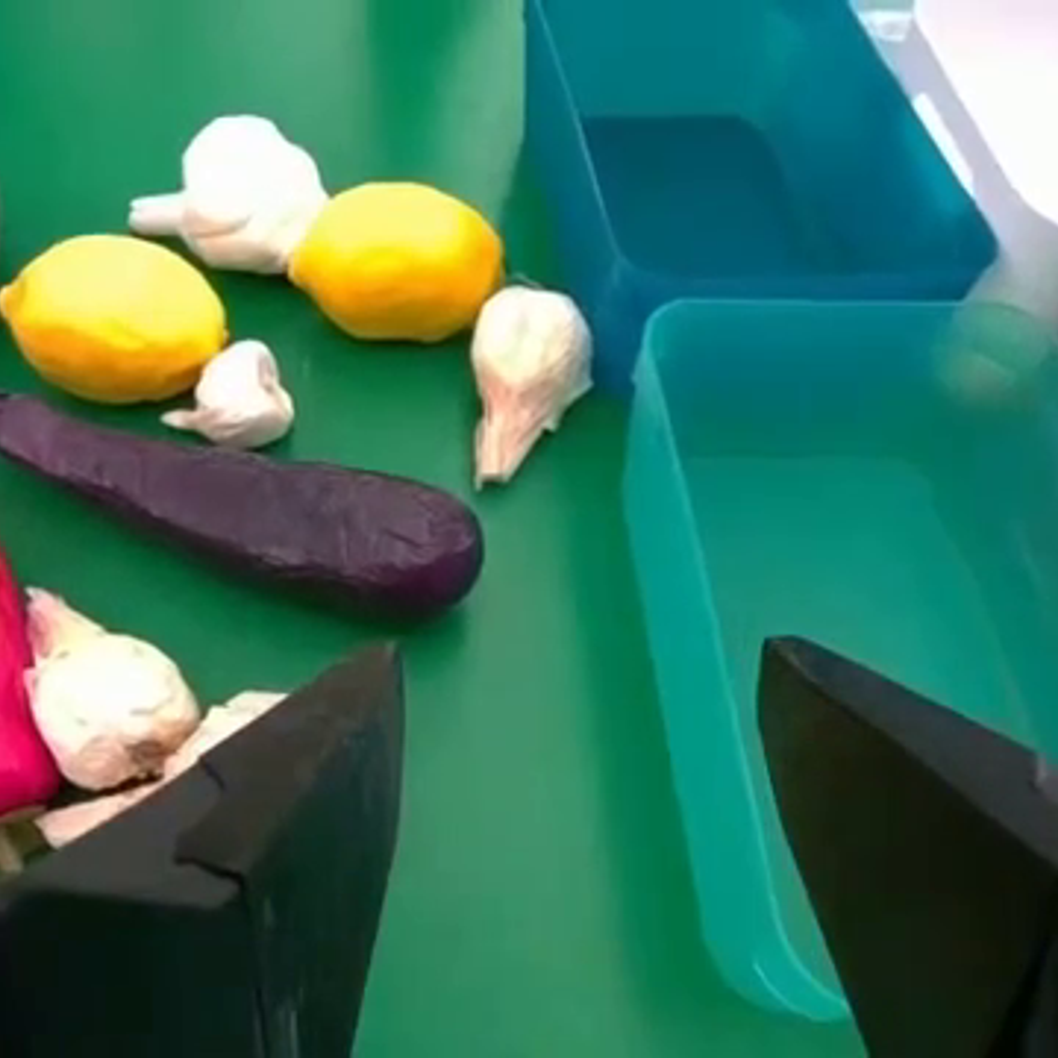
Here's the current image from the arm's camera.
Operator: Would a block dropped immediately to the image-left of the dark purple eggplant crowd the space between the dark purple eggplant and the smooth yellow toy lemon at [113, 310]?
Robot: yes
Operator: Ranking the objects by how close they appear to the image's bottom edge, closest first, does the smooth yellow toy lemon rank above the dark purple eggplant?
Robot: no
Operator: Sweeping your eyes across the image from right to left, which do you reach first, the smooth yellow toy lemon or the dark purple eggplant?
Robot: the dark purple eggplant
